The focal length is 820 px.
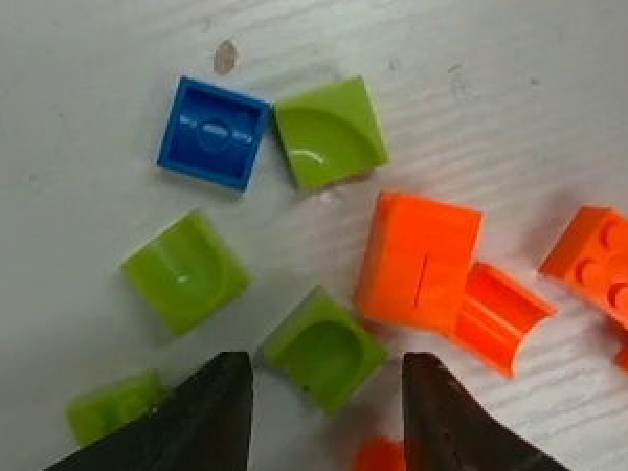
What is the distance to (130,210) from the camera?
0.150m

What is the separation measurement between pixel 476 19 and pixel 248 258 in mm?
61

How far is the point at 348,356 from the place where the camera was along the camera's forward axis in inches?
5.88

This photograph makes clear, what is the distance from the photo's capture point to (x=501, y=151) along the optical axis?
0.505 feet

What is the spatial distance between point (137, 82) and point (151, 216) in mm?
24

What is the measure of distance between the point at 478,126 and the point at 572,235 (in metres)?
0.027

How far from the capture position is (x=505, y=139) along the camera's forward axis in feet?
0.505

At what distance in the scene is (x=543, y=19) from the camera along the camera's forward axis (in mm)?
153

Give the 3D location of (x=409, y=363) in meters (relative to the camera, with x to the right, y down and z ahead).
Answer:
(0.016, 0.021, 0.133)

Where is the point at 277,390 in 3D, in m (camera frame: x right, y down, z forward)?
(-0.007, 0.029, 0.154)

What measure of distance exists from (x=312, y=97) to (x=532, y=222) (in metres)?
0.049

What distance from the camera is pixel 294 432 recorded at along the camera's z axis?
0.510 feet

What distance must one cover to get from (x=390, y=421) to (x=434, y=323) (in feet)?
0.084

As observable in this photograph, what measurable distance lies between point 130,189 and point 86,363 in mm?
33

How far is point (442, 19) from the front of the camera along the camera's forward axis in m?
0.151

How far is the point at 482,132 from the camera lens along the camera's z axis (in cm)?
15.3

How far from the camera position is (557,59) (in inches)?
6.04

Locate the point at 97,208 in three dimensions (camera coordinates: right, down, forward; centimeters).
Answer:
(-3.8, -0.5, 14.9)
